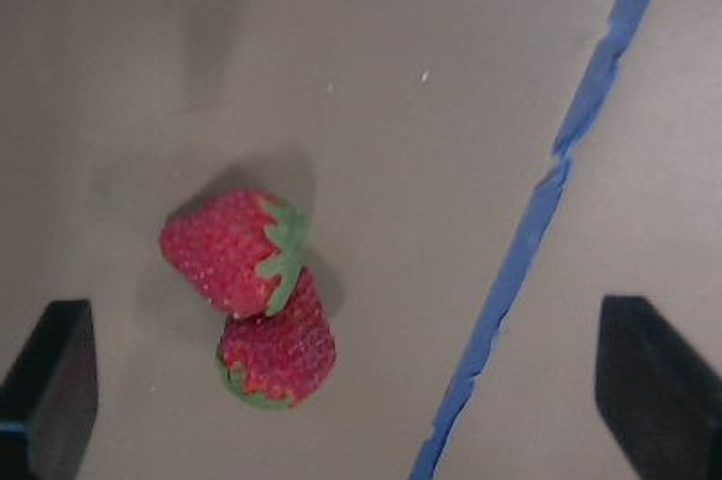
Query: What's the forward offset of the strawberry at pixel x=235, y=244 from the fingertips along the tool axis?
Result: 40 millimeters.
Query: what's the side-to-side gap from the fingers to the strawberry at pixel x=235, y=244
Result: Left by 24 millimeters.
